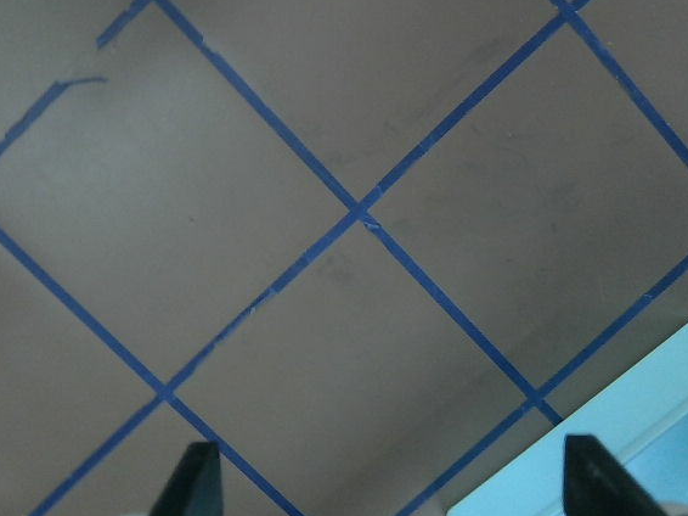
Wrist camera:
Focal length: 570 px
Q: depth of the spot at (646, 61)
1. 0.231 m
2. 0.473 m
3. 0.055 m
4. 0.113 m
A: 2.
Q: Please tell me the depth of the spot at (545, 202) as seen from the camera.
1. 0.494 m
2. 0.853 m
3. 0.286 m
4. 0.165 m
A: 1.
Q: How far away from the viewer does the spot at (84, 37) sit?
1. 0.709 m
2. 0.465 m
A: 2.
